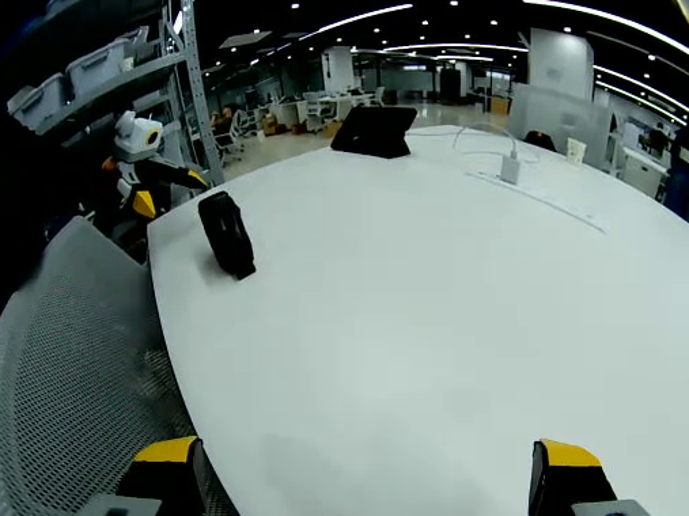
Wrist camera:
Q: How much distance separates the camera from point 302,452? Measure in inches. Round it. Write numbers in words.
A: Six inches.
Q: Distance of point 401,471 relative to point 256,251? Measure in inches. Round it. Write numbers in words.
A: Twelve inches.
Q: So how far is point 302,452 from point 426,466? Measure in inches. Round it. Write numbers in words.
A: Three inches.
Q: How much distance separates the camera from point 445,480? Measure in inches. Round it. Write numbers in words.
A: Five inches.
